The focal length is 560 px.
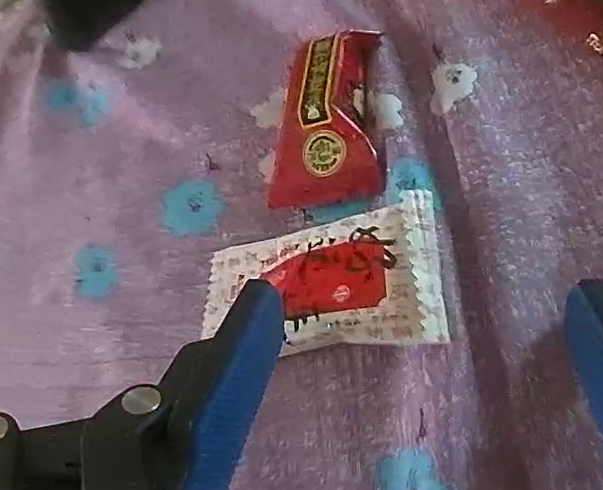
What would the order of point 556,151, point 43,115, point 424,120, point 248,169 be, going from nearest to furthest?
point 556,151, point 424,120, point 248,169, point 43,115

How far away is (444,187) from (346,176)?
29 mm

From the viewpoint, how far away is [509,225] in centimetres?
13.3

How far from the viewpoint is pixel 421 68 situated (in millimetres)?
166

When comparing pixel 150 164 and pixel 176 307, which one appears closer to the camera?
pixel 176 307

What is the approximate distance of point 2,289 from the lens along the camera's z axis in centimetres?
21.7

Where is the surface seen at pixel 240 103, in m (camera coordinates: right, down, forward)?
(-0.023, -0.051, 0.199)

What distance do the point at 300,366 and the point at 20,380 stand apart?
0.119m

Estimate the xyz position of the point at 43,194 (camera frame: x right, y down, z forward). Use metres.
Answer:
(-0.118, -0.018, 0.232)

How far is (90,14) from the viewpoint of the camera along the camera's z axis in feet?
0.864

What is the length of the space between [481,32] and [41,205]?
195 millimetres

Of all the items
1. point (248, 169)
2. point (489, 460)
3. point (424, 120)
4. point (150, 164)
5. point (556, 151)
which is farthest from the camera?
point (150, 164)

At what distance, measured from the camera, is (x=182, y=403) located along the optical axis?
0.280 feet

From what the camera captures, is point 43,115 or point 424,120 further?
point 43,115

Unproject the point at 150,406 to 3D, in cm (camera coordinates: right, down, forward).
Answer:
(-2.4, 2.6, 8.3)

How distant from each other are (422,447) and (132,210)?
0.435 feet

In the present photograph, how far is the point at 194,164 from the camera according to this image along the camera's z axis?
7.71 inches

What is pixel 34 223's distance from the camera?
0.226m

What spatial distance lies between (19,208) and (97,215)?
60mm

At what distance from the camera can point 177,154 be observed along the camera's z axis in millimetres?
202

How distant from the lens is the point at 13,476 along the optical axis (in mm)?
69

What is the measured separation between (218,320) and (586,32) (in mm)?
142
